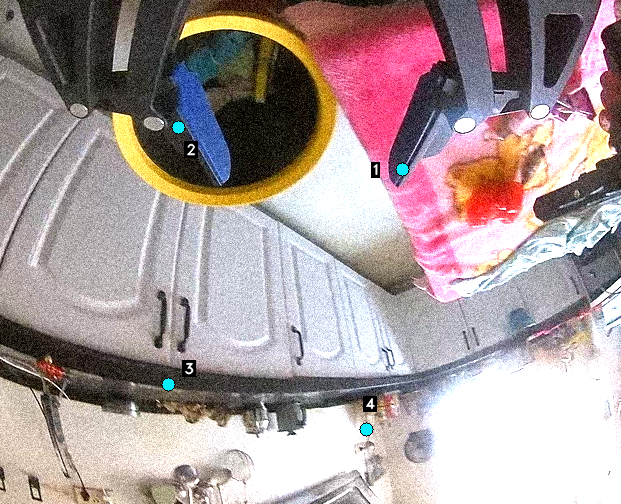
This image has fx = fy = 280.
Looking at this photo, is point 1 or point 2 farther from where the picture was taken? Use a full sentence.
Of the two, point 1 and point 2, the farther is point 1.
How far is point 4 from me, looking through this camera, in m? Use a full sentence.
Point 4 lies at roughly 1.897 m from the camera.
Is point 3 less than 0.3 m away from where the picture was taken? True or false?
False
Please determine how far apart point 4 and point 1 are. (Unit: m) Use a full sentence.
A string stretched from point 4 to point 1 would measure 2.345 m.
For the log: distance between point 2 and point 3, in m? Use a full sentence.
The straight-line distance between point 2 and point 3 is 0.522 m.
